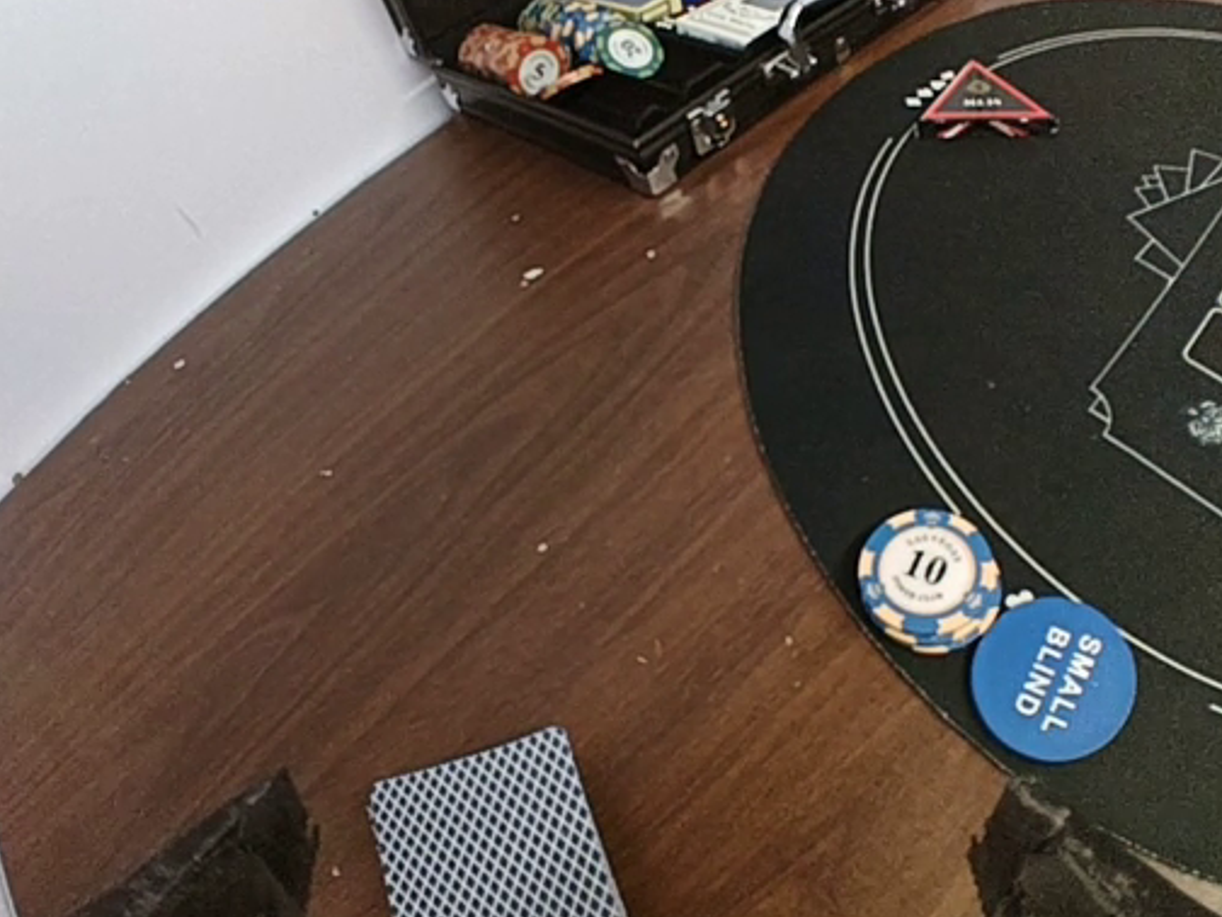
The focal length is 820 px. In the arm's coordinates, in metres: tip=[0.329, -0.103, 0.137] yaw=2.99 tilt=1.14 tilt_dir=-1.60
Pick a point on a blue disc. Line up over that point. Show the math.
Blue disc: at (1053, 675)
Spot straight below the gripper: (767, 913)
Error right in the image: about 0.085 m
Error up in the image: about 0.053 m
Image right, in the arm's axes = (cos(yaw), sin(yaw)) = (cos(2.99), sin(2.99)) = (-0.989, 0.151)
Image up, in the arm's axes = (-sin(yaw), cos(yaw)) = (-0.151, -0.989)
Move = error right * image right + error up * image up = 0.085 * (-0.989, 0.151) + 0.053 * (-0.151, -0.989) = (-0.092, -0.040) m
Goal = tip + move = (0.329, -0.103) + (-0.092, -0.040) = (0.237, -0.143) m
Length of the move = sqrt((-0.092)^2 + (-0.040)^2) = 0.100 m
Lined up before the move (within 0.02 m)? 0.100 >= 0.02, so no
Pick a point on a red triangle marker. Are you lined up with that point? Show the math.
Red triangle marker: at (978, 98)
Spot straight below the gripper: (767, 913)
Error right in the image: about 0.139 m
Error up in the image: about 0.323 m
Image right, in the arm's axes = (cos(yaw), sin(yaw)) = (cos(2.99), sin(2.99)) = (-0.989, 0.151)
Image up, in the arm's axes = (-sin(yaw), cos(yaw)) = (-0.151, -0.989)
Move = error right * image right + error up * image up = 0.139 * (-0.989, 0.151) + 0.323 * (-0.151, -0.989) = (-0.186, -0.298) m
Goal = tip + move = (0.329, -0.103) + (-0.186, -0.298) = (0.143, -0.401) m
Length of the move = sqrt((-0.186)^2 + (-0.298)^2) = 0.351 m
Lined up (within 0.02 m)? 0.351 >= 0.02, so no
